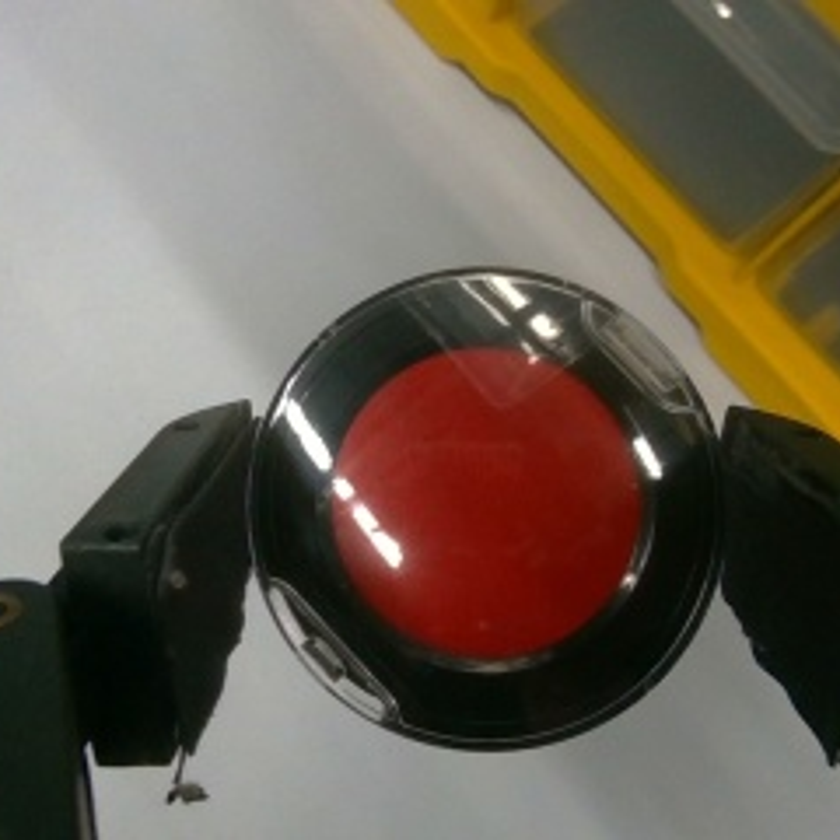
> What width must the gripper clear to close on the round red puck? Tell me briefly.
The round red puck: about 3.5cm.
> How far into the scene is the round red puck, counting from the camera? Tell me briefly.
It's roughly 8.5cm from the lens.
